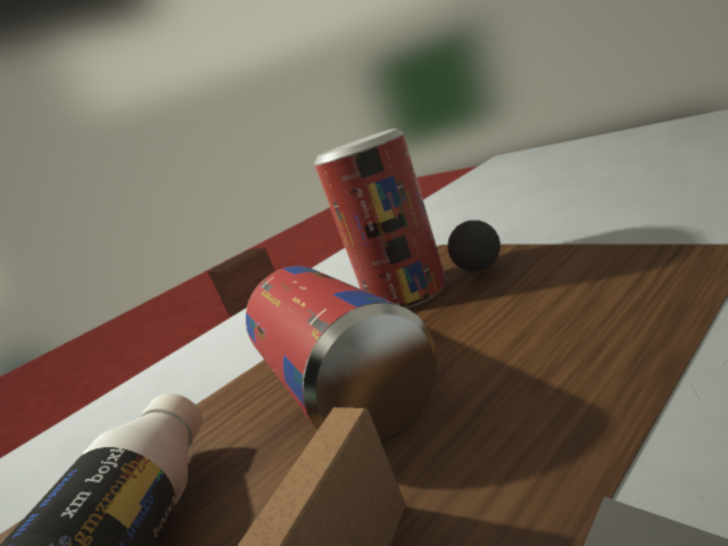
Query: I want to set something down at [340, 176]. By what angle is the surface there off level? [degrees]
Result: Around 90 deg.
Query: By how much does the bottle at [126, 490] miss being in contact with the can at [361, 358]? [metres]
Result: Around 0.042 m.
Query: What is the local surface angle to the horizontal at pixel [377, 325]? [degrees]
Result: Around 90 deg.
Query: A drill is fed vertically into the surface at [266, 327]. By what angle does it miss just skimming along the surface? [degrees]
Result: Around 37 deg.
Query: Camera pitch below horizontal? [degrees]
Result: Around 18 deg.
